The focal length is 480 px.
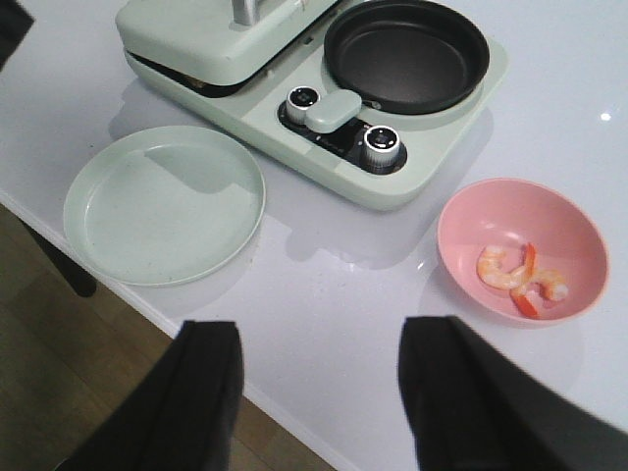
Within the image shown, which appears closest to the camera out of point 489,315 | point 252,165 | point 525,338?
point 489,315

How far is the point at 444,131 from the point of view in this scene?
0.453 m

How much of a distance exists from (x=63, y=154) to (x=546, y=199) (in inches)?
18.63

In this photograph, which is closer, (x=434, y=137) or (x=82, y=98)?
(x=434, y=137)

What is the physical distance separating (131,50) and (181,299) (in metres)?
0.260

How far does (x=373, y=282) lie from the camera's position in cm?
43.5

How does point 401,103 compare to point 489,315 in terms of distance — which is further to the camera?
point 401,103

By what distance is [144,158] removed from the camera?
499mm

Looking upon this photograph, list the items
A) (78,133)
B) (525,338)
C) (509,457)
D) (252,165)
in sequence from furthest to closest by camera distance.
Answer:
(78,133), (252,165), (525,338), (509,457)

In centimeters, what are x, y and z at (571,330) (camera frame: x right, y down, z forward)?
(22.0, 9.0, 41.2)

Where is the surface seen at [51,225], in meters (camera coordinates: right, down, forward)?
(-0.246, 0.001, 0.462)

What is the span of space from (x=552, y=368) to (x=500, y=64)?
30.5cm

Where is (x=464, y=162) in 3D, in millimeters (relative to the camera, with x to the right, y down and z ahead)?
(162, -65, 511)

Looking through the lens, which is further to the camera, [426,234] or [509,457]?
[426,234]

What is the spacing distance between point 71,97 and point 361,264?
0.383 meters

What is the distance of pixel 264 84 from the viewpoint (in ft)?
1.588

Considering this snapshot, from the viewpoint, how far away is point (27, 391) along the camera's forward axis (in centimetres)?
114.6

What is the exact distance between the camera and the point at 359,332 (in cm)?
41.0

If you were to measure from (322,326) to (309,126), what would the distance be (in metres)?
0.169

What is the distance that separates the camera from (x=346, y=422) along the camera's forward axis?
0.372m

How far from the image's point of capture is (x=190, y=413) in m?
0.086

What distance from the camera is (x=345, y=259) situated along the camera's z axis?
447mm

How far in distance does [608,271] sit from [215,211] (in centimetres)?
33.7
